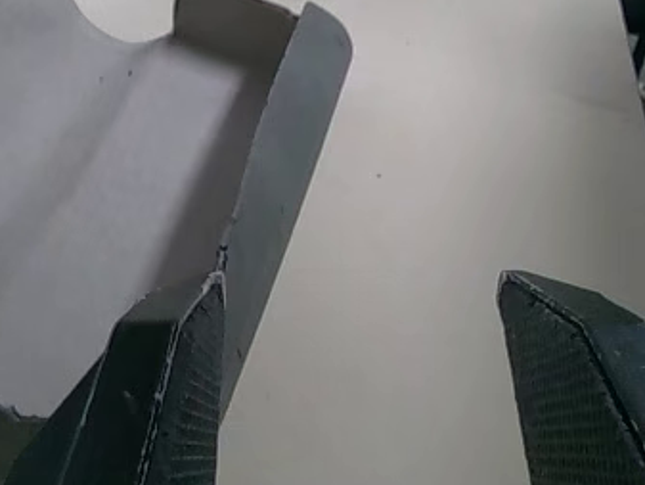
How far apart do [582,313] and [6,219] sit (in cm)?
16.3

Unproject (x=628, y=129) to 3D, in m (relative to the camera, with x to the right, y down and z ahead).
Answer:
(0.105, -0.039, 0.262)

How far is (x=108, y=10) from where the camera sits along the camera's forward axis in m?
0.267

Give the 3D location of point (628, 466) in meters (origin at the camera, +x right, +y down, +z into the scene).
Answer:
(0.026, 0.019, 0.066)

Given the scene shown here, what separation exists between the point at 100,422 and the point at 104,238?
13.8 cm

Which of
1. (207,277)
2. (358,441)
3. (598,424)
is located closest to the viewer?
(598,424)

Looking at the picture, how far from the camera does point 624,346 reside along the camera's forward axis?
0.075 m

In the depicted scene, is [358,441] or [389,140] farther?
[389,140]

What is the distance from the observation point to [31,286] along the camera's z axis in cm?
18.6

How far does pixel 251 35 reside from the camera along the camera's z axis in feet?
0.770

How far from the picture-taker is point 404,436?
6.82 inches

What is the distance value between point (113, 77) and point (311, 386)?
0.414 ft

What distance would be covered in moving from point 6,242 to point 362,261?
3.71 inches

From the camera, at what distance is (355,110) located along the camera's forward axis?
24.7 cm

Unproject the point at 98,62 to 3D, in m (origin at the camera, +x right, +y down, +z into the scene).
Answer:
(-0.074, -0.060, 0.246)

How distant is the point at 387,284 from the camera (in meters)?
0.203

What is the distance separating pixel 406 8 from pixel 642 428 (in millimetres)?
249

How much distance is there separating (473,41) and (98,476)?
252mm

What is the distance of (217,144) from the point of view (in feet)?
0.750

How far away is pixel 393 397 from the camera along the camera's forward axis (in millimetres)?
180

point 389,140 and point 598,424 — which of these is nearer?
point 598,424

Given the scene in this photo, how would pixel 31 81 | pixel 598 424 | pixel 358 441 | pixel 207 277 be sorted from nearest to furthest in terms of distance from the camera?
pixel 598 424 → pixel 207 277 → pixel 358 441 → pixel 31 81

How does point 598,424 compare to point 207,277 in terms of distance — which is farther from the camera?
point 207,277
